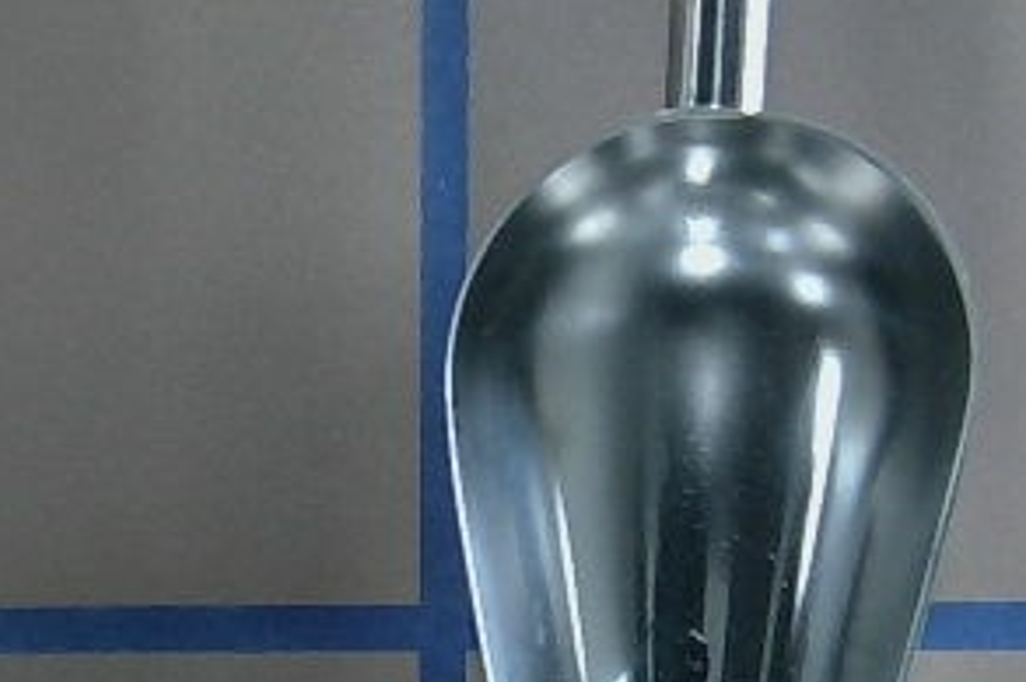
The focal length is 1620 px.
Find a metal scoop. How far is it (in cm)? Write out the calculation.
Pixel: (705, 361)
Edges: (460, 307), (964, 307)
Size in the image = 964 - 460 = 504 px
Actual size ≈ 9.1 cm
Depth = focal length · actual size / size in the image = 1620 · 9.1 / 504 = 29.2 cm
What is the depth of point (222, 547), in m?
0.345
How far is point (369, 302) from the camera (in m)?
0.345
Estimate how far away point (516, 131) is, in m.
0.344
